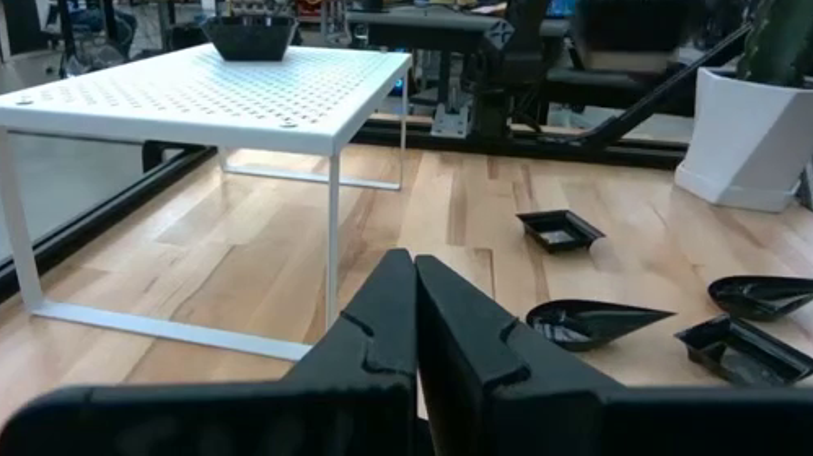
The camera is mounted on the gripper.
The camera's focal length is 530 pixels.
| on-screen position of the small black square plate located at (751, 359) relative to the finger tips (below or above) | below |
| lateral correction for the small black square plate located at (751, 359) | right: 250 millimetres |
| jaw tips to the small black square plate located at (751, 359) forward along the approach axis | 200 millimetres |
